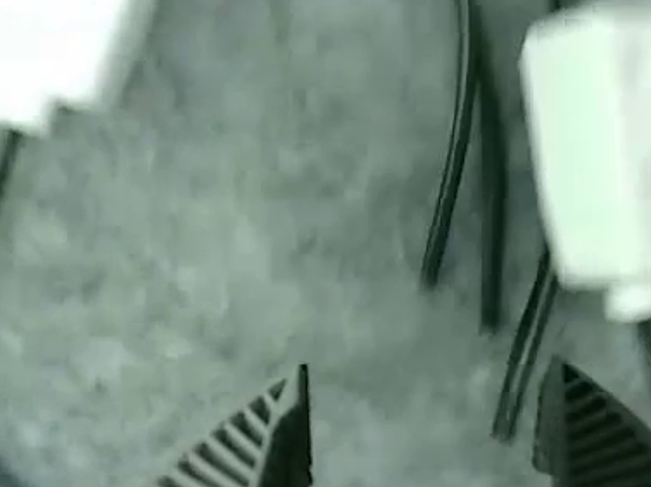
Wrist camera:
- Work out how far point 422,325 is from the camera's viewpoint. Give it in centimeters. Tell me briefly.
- Looking through the camera, point 422,325 is about 13.0 cm away.
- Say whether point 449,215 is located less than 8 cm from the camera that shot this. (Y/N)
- N
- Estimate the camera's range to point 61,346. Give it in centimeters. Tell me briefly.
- The depth of point 61,346 is 13.5 cm.
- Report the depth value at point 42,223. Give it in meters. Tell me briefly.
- The estimated depth of point 42,223 from the camera is 0.132 m.
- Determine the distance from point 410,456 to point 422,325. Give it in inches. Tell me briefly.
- The actual distance between point 410,456 and point 422,325 is close to 0.9 in.
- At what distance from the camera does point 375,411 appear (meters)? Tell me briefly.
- From where the picture was taken, point 375,411 is about 0.133 m away.
